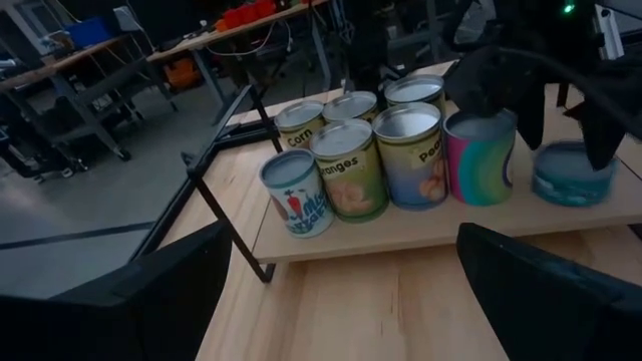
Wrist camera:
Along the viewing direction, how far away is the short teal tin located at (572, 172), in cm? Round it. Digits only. 30
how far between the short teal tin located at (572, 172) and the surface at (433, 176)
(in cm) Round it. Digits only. 12
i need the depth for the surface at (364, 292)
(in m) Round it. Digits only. 0.35
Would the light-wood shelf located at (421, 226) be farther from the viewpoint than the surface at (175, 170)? no
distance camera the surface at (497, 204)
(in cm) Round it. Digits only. 34
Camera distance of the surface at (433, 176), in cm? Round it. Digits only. 34
